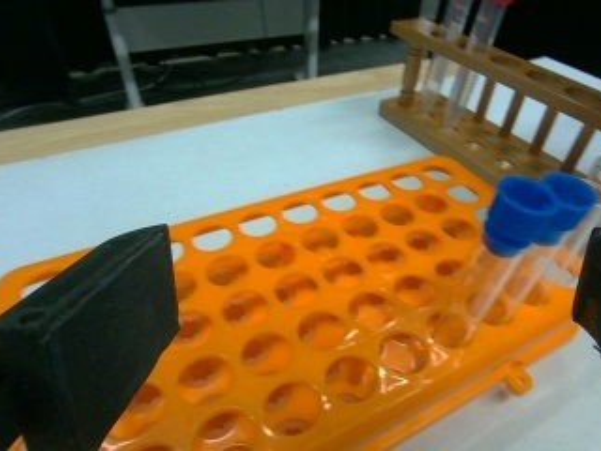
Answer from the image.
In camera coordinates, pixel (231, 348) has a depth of 15 cm.
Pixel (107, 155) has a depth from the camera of 33 cm.
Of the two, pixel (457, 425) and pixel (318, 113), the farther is pixel (318, 113).
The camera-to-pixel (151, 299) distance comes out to 8 cm.
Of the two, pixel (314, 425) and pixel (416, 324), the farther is pixel (416, 324).
